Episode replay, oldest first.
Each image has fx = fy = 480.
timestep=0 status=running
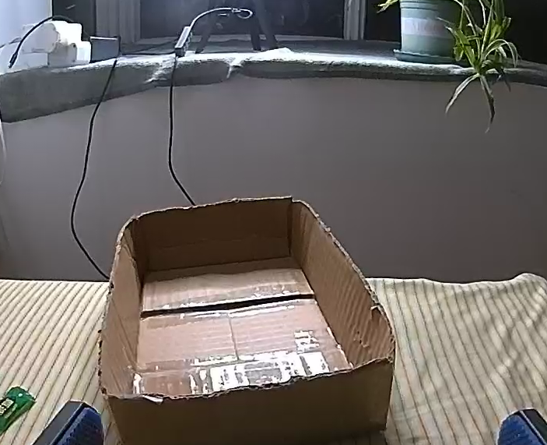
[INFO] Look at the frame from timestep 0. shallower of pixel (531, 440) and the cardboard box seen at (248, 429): Pixel (531, 440)
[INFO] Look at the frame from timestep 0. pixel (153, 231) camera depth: 45.7 cm
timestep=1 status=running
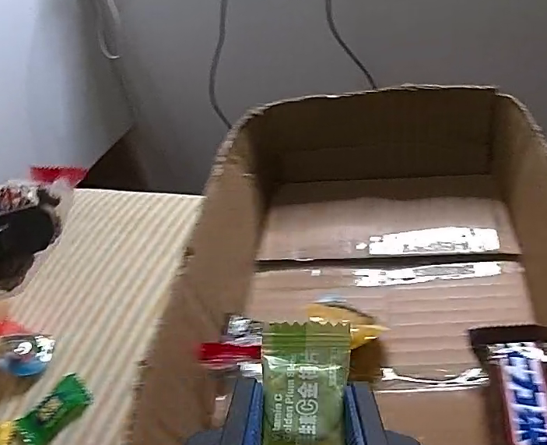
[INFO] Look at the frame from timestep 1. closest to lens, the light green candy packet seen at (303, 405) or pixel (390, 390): The light green candy packet seen at (303, 405)
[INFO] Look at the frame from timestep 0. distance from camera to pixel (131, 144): 71.2 cm
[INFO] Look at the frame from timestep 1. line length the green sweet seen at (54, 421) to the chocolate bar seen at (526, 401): 22.8 cm
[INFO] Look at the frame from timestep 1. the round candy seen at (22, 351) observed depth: 25.1 cm
